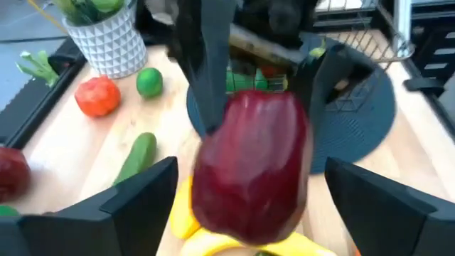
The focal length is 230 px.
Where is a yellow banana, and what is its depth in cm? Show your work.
Pixel: (185, 226)
Endpoints: (179, 189), (187, 237)
Apparent size = √((187 - 179)² + (237 - 189)²) = 49 px
Actual size ≈ 5.6 cm
Distance = focal length · actual size / apparent size = 230 · 5.6 / 49 = 26.3 cm
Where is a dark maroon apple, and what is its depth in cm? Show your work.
Pixel: (252, 164)
Endpoints: (242, 242), (261, 92)
Apparent size = √((261 - 242)² + (242 - 92)²) = 151 px
Actual size ≈ 7.1 cm
Distance = focal length · actual size / apparent size = 230 · 7.1 / 151 = 10.8 cm
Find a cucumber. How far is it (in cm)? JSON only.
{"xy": [139, 160], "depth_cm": 33.6}
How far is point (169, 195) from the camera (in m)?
0.097
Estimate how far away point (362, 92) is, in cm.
41.4
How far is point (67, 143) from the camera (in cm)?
41.8
